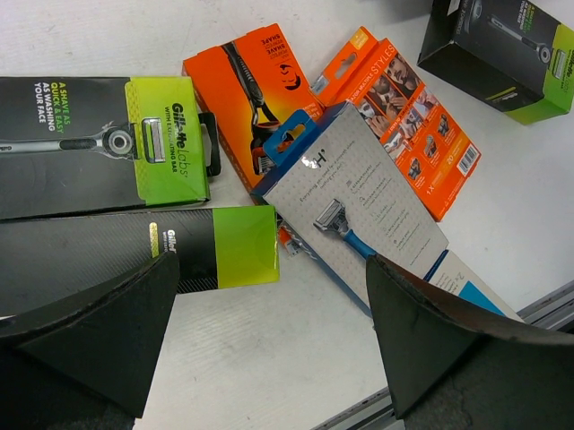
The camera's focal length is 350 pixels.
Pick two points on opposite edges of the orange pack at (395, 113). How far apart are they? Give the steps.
Real span ≈ 19.6 cm
Endpoints: (337, 54), (464, 183)
Span in pixels = sqrt((464 - 337)^2 + (183 - 54)^2) = 181 px
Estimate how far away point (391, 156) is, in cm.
35.2
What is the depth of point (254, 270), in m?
0.240
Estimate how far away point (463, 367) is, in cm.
7.0
